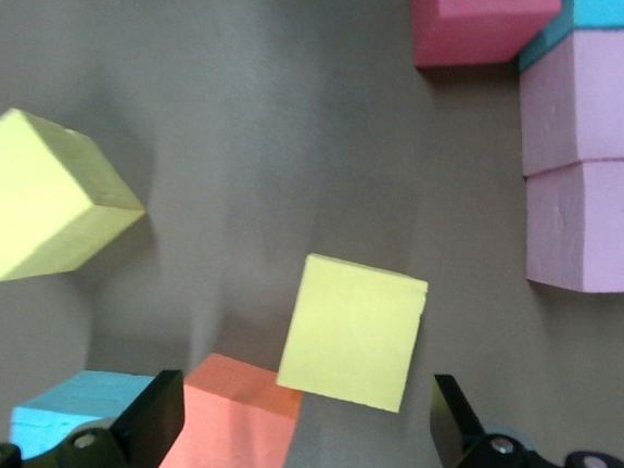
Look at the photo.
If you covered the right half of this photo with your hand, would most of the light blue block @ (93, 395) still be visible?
yes
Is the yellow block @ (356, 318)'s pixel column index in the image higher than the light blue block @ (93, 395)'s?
yes
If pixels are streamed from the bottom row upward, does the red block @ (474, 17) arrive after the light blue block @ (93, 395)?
yes
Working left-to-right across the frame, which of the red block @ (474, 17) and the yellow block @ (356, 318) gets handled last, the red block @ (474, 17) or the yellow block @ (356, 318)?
the red block
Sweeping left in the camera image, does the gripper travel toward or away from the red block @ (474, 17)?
away from
